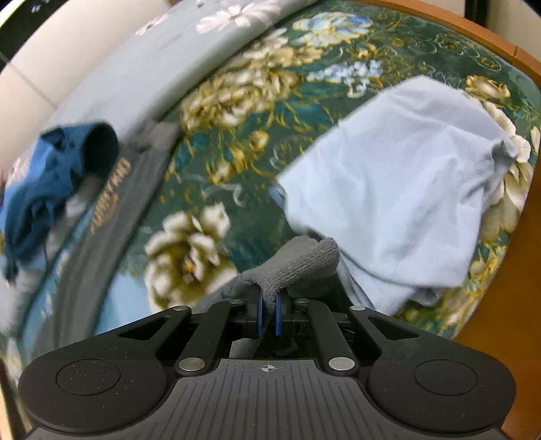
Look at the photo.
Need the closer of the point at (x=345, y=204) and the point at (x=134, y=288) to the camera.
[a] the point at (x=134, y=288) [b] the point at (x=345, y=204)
b
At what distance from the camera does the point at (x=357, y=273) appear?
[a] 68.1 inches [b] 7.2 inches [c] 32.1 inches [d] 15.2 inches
b
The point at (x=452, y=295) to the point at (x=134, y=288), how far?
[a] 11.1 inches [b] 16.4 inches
b
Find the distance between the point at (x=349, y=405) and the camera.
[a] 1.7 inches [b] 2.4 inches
a
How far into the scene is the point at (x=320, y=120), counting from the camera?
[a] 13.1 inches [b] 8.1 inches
a
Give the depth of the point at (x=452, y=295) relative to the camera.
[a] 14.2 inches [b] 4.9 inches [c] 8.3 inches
c
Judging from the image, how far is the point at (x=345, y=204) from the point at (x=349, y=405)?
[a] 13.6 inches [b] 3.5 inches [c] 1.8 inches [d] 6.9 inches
d
